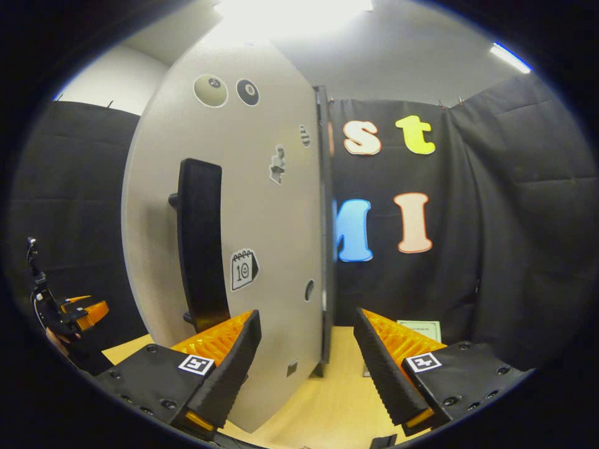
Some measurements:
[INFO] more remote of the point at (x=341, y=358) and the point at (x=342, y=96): point at (x=342, y=96)
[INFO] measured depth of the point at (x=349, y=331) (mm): 650
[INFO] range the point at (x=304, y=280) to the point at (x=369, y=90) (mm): 1186
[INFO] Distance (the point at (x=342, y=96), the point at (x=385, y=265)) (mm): 1026
